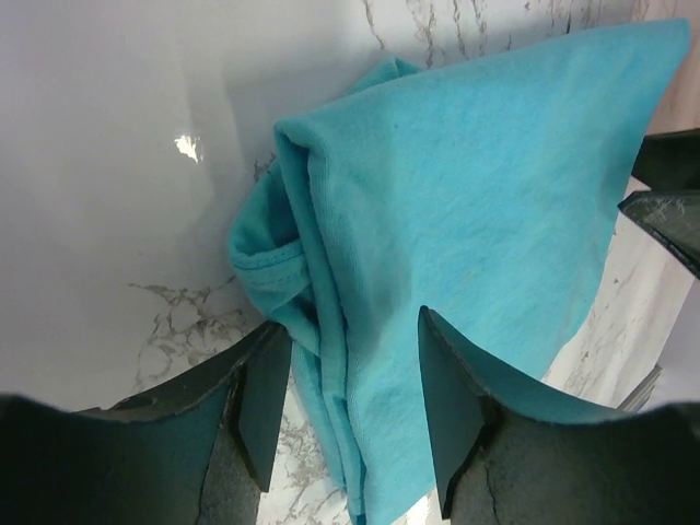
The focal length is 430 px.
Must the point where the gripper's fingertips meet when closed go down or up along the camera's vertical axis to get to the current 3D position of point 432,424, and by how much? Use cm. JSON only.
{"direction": "down", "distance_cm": 2.7}

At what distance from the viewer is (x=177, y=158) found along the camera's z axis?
0.108m

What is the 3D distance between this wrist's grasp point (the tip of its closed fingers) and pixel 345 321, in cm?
0.8

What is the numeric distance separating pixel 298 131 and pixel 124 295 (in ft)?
0.207

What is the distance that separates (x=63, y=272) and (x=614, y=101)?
0.232 m

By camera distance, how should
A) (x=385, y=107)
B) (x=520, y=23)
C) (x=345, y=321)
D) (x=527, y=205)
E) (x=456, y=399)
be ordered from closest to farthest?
(x=456, y=399), (x=385, y=107), (x=345, y=321), (x=520, y=23), (x=527, y=205)

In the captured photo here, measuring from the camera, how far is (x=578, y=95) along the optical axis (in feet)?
0.592

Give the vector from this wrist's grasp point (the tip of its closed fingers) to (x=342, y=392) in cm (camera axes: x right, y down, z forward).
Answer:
(-0.3, 2.8, 0.7)

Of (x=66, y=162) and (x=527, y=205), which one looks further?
(x=527, y=205)

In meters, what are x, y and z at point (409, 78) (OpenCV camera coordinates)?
(0.015, -0.054, 0.124)

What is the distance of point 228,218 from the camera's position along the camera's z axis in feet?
0.405

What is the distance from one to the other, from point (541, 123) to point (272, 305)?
128 mm

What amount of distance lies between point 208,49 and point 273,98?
2.1 cm

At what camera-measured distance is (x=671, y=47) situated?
203 mm

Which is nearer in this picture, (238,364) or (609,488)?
(609,488)

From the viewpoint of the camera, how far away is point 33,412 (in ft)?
0.119

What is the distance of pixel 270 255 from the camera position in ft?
0.396

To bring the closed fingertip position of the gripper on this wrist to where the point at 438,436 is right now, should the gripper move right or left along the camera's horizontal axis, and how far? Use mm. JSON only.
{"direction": "right", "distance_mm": 23}

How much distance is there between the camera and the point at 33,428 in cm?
3.6

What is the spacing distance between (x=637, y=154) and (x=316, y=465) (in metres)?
0.239

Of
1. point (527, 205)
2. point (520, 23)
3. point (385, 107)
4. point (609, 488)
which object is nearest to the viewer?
point (609, 488)

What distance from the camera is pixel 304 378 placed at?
161mm

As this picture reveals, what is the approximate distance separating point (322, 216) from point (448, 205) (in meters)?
0.058

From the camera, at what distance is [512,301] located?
21.1cm

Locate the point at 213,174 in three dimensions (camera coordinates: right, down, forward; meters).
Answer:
(-0.038, -0.024, 0.116)

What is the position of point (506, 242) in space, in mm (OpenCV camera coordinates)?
(67, -10, 189)

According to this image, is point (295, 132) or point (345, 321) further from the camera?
point (345, 321)
